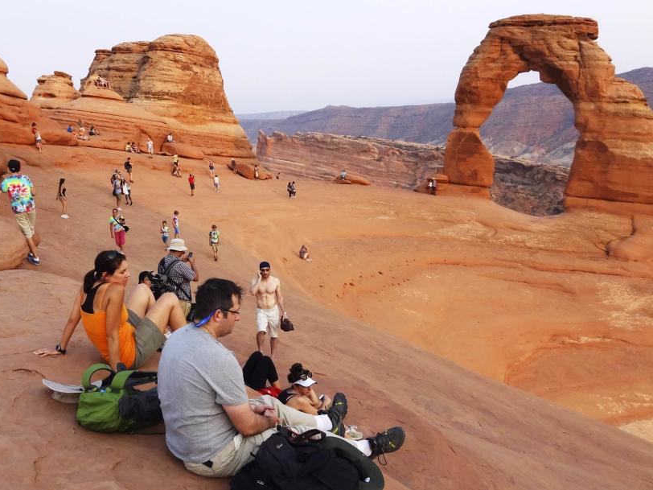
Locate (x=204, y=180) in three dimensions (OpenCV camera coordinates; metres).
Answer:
(-6.58, -3.47, 24.16)

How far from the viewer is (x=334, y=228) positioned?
2015 centimetres

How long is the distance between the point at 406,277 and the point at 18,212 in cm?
1333

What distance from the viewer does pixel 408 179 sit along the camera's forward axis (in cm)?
5174

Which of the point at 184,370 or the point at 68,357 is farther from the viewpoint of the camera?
the point at 68,357

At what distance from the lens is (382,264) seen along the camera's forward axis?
58.9 ft

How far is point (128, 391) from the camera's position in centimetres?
324

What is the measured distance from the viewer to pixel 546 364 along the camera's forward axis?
14214 mm

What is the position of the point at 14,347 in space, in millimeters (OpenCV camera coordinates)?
(-2898, 950, 4110)

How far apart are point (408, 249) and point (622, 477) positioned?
13679 mm

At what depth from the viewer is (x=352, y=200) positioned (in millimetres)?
23337

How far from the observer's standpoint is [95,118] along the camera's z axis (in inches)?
973

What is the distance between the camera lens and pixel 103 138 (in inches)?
932

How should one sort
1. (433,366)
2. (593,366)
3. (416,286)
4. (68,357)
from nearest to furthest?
(68,357) < (433,366) < (593,366) < (416,286)

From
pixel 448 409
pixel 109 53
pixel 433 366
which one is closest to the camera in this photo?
pixel 448 409

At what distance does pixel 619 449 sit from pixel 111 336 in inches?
294

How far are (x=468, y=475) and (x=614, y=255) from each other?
795 inches

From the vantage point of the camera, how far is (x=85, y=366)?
398cm

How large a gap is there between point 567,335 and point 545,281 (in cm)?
331

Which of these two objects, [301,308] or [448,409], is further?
[301,308]

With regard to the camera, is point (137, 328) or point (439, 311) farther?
point (439, 311)

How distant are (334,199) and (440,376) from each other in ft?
52.9

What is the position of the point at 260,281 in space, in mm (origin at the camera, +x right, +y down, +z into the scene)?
(-960, 528, 6566)
